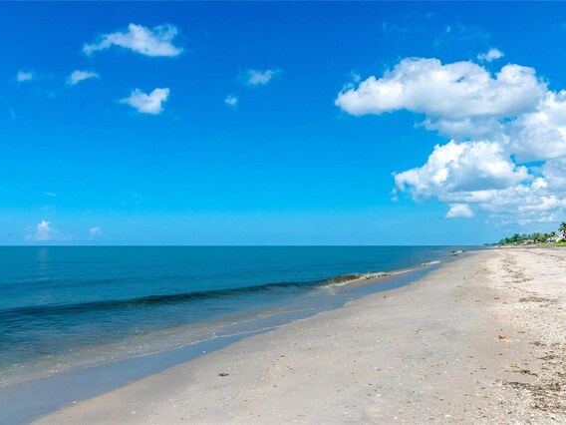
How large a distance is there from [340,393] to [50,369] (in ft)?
40.6

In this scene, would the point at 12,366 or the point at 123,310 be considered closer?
the point at 12,366

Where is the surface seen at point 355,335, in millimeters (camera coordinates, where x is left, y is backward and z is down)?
(-3205, -17699, 5465)

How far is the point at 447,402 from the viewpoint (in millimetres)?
9030

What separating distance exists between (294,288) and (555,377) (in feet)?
132

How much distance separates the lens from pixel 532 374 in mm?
10493

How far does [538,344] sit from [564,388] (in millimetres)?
4609

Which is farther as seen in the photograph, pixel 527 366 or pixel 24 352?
pixel 24 352

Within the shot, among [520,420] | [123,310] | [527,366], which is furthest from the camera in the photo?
[123,310]

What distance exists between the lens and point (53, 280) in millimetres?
64936

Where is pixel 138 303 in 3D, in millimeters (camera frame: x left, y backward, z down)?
(13699, -37980, 8647)

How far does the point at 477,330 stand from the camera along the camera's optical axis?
1635cm

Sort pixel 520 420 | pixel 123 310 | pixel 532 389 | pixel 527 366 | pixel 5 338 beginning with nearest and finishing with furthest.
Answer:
pixel 520 420 → pixel 532 389 → pixel 527 366 → pixel 5 338 → pixel 123 310

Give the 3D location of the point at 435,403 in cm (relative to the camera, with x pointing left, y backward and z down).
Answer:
(-347, -904, 433)

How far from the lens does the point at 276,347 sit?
55.4 feet

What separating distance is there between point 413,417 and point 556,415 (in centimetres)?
276

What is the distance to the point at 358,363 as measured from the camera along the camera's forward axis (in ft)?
42.6

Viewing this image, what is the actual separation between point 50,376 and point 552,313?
21715 millimetres

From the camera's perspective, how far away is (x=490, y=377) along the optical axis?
34.5 ft

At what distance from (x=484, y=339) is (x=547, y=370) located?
13.0 ft

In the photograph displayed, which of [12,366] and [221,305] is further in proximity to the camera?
[221,305]

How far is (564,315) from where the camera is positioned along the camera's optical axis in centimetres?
1795

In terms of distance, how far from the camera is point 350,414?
350 inches
